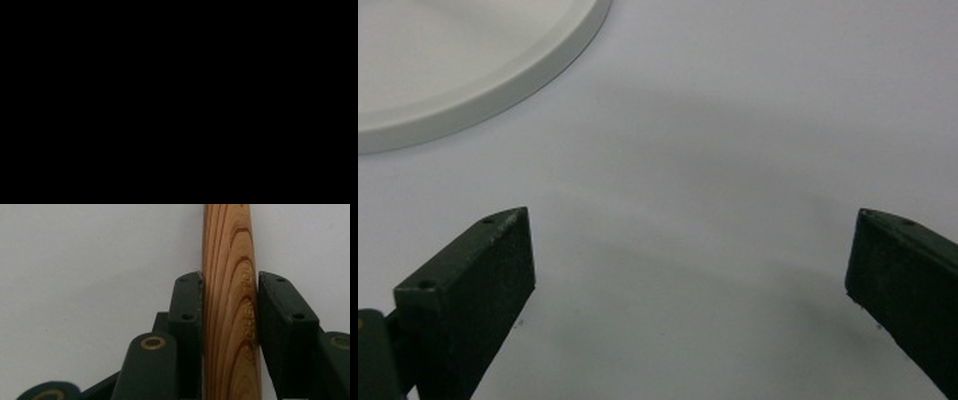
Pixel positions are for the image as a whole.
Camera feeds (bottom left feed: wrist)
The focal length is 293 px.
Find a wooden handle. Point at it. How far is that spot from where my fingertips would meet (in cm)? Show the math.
Where the fingertips would meet: pixel (224, 299), depth: about 11.4 cm
Wooden handle: pixel (231, 254), depth: about 9.5 cm
Ahead = object depth - fingertip depth = 9.5 - 11.4 = -1.9 cm
Right of the fingertips: about 0.1 cm
Down from the fingertips: about -1.6 cm
Total distance = sqrt(ahead^2 + right^2 + down^2) = sqrt((-1.9)^2 + 0.1^2 + (-1.6)^2) = 2.5 cm
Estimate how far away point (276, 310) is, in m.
0.079
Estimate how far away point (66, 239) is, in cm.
13.2
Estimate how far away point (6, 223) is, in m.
0.133
